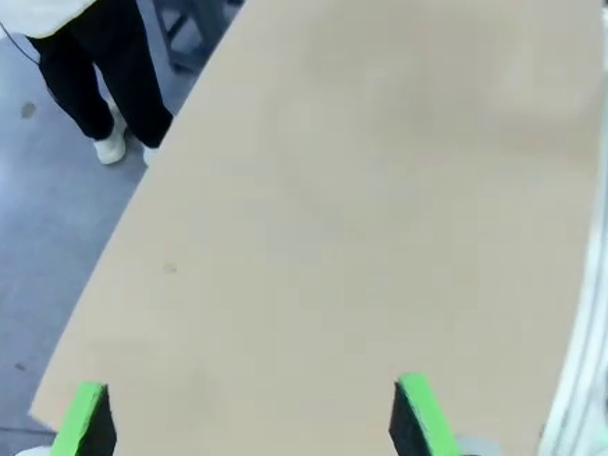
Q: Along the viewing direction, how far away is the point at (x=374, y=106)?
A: Looks like 68.6 centimeters.
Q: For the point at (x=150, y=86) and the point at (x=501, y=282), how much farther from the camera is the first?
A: Close to 84.2 centimeters.
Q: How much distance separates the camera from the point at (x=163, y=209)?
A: I'd say 66.0 centimeters.
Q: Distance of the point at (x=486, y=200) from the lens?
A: Approximately 61.8 centimeters.
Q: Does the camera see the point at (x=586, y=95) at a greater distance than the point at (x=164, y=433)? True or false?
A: true
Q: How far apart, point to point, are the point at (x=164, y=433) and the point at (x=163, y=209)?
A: 29.3 centimeters or so.
